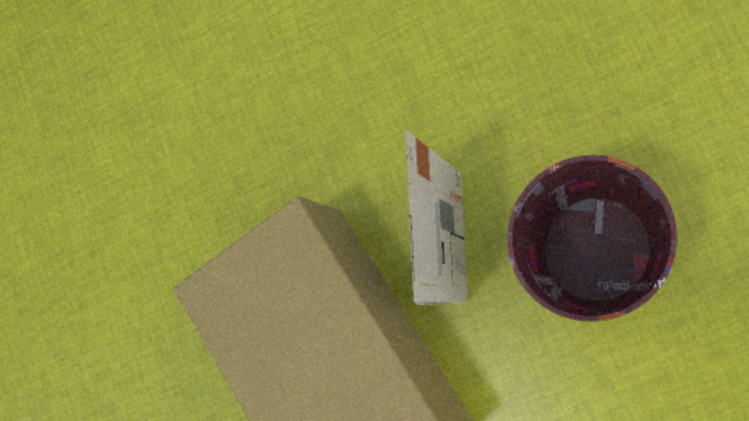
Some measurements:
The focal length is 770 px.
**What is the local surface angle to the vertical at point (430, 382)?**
0 deg

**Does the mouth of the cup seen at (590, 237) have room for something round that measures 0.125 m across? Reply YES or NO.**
NO

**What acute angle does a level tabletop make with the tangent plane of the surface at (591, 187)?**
80 deg

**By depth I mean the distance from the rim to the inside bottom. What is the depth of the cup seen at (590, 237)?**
0.066 m

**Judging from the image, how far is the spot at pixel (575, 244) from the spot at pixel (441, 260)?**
0.074 m

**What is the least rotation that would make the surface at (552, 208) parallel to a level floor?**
79 deg

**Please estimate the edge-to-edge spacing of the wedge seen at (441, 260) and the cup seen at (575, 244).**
0.032 m

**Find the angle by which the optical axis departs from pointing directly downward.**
20 deg

